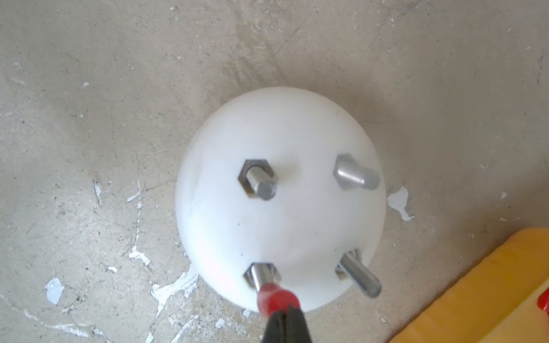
Prompt: What distance is the white rounded dome at (285, 223) from the camera at? I need it in centimeters. A rough figure will do.
Response: 13 cm

Prompt: Along the viewing direction, how far away is the spot at (45, 287)? I need it in centimeters. A rough figure will do.
Response: 22 cm

Prompt: From the camera, how far is the spot at (398, 294)? I need it in centimeters. A rough figure will do.
Response: 28 cm

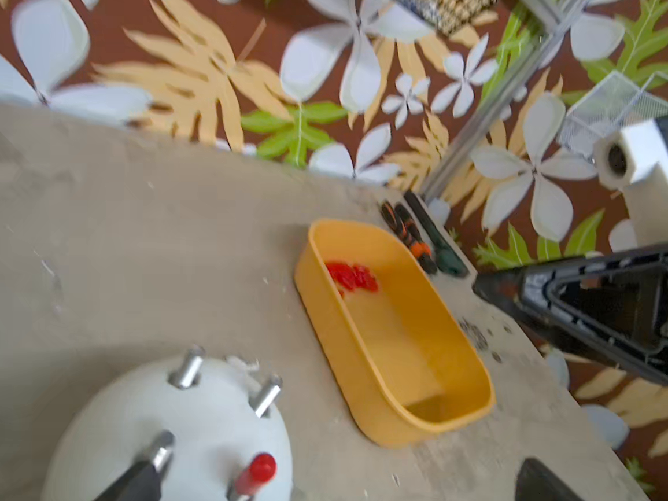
Prompt: What distance is the orange tray at (422, 430) from the camera at? I need it in centimeters. A rough figure will do.
Response: 32 cm

Prompt: Along the viewing direction, how far away is the spot at (385, 468)? I need it in centimeters. A rough figure will do.
Response: 35 cm

Prompt: From the camera, how far is the spot at (359, 216)? I need it in centimeters. A rough figure will do.
Response: 66 cm

